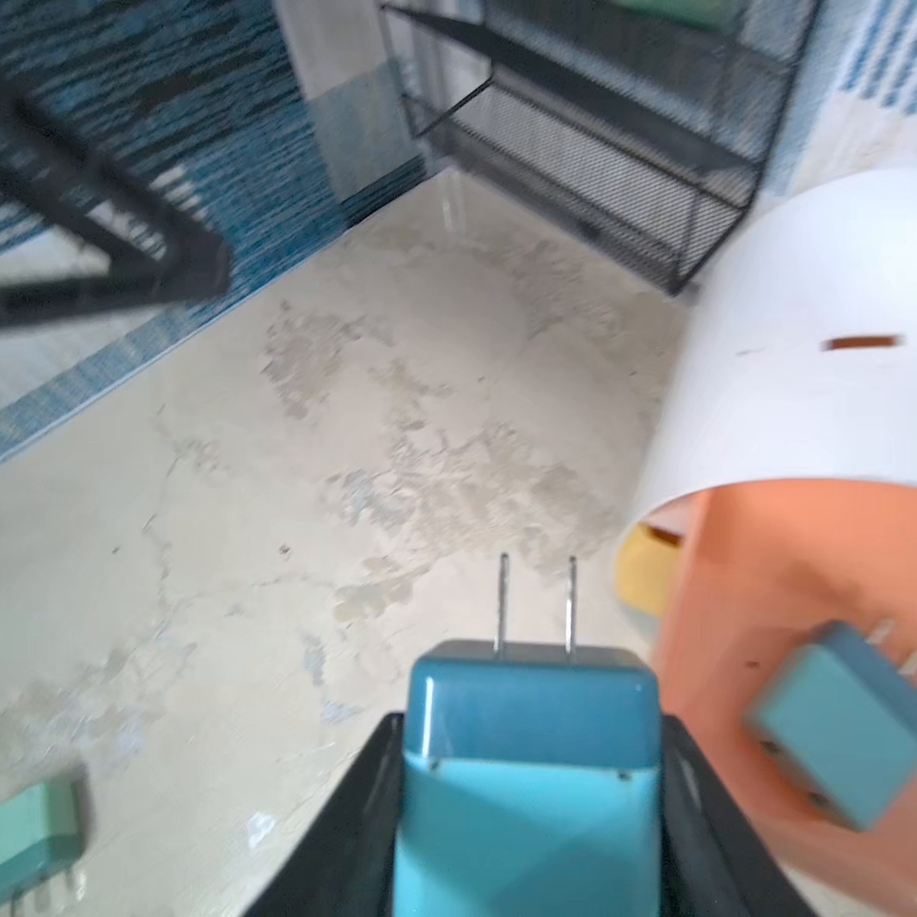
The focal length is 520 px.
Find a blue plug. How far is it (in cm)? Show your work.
Position in the image: (847, 727)
Edges: (792, 782), (897, 670)
Apparent size = sqrt((897 - 792)^2 + (782 - 670)^2) = 154 px
True size: about 4.9 cm
Distance = focal length * true size / apparent size = 520 * 4.9 / 154 = 16.5 cm
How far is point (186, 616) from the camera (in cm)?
38.3
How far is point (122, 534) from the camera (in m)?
0.41
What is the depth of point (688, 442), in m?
0.21
